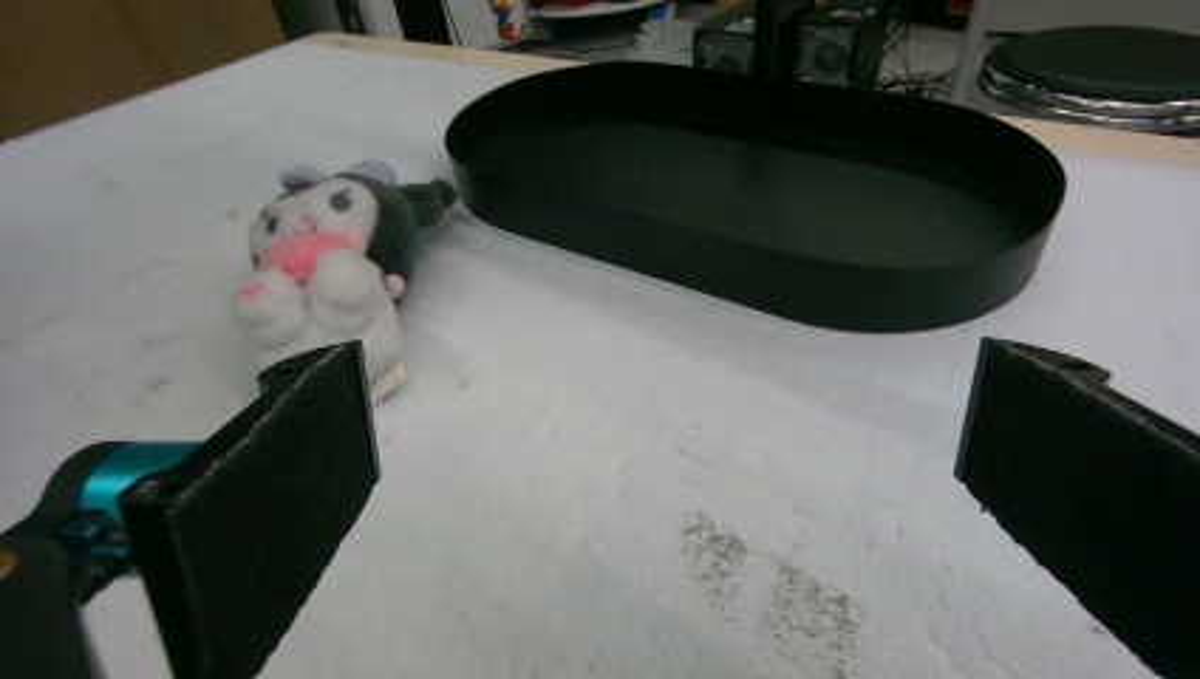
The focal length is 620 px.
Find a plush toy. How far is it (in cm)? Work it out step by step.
Position in the image: (335, 233)
Edge pixels: (251, 244), (403, 288)
Size in the image = √((403 - 251)² + (288 - 244)²) = 158 px
Physical size ≈ 5.9 cm
Depth = focal length × physical size / size in the image = 620 × 5.9 / 158 = 23.2 cm
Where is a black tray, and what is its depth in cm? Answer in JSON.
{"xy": [844, 205], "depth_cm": 29.0}
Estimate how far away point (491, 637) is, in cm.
15.5
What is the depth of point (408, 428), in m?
0.212
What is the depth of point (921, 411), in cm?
19.6
